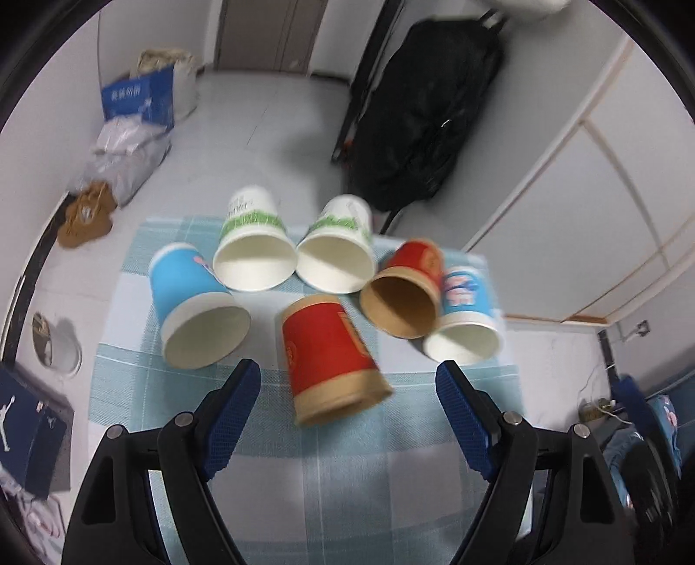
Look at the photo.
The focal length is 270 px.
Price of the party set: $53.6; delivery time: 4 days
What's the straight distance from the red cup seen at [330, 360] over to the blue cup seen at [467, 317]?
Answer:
13.3 centimetres
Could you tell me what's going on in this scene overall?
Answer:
A gripper with open fingers hovers over a table with a blue and white checked cloth, where several paper cups in red, blue, and white with green lie on their sides. Behind the table is a room with a pale floor, a black bag near the wall and some bags along the left side.
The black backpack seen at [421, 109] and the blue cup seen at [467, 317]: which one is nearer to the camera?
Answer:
the blue cup
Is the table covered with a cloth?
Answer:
Yes, a cloth covers the table.
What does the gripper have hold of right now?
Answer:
The gripper doesn't appear to be holding anything; its fingers are open.
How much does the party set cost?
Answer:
The party set costs $53.6.
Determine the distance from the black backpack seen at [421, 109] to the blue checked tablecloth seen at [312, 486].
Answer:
53.0 centimetres
